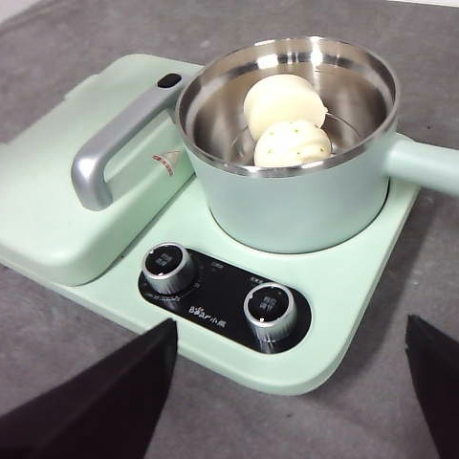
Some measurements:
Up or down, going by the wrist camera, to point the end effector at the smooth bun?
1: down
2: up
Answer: 2
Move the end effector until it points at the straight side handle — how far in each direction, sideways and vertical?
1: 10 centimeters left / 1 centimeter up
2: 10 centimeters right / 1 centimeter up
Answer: 2
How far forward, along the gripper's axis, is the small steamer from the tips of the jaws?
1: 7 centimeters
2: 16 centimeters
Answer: 2
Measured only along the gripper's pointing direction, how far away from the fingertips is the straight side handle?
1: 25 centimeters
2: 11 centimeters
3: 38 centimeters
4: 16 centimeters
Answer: 4
